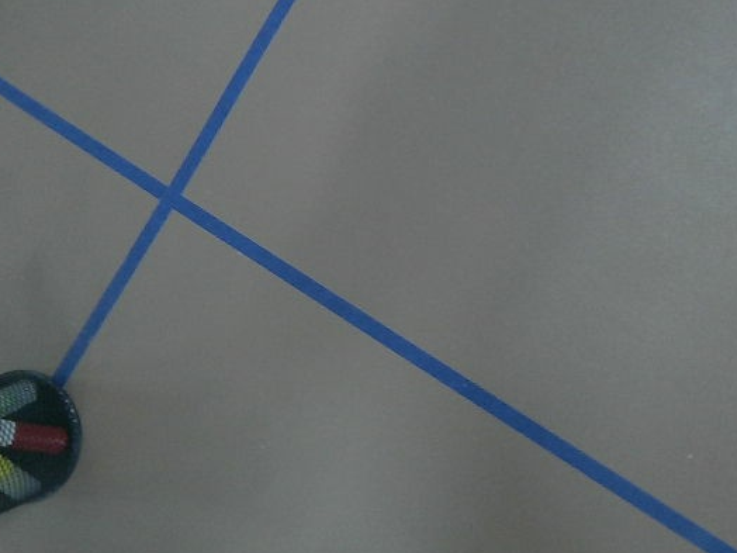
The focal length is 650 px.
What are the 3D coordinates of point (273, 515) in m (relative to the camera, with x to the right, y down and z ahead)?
(-0.056, 0.141, 0.385)

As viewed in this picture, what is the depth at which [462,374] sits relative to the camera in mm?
372

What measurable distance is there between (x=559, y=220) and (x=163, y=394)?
0.258 m

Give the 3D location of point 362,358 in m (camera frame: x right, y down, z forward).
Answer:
(-0.004, 0.048, 0.382)

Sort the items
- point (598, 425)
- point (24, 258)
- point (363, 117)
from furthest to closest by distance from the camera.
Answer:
point (24, 258), point (363, 117), point (598, 425)

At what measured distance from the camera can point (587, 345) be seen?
36.1cm

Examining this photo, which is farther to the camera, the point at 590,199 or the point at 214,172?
the point at 214,172

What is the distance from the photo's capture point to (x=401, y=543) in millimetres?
371

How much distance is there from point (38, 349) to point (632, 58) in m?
0.403

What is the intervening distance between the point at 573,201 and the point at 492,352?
0.319 feet

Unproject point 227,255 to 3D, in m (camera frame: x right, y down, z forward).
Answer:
(-0.087, -0.013, 0.400)

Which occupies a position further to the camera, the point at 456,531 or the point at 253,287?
the point at 253,287

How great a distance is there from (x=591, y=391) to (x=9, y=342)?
36.0 cm

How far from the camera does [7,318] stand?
42.2 centimetres

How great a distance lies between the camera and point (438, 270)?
378mm

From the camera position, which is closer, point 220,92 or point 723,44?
point 723,44

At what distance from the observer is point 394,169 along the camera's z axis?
1.266 feet

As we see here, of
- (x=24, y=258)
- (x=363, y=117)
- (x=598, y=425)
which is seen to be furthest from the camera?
(x=24, y=258)

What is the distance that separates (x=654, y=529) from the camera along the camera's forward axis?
0.349 metres

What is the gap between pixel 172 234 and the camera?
0.407 metres

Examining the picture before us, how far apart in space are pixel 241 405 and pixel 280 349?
0.136 ft

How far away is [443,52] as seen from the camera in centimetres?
38.6

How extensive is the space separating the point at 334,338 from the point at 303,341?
0.019 m
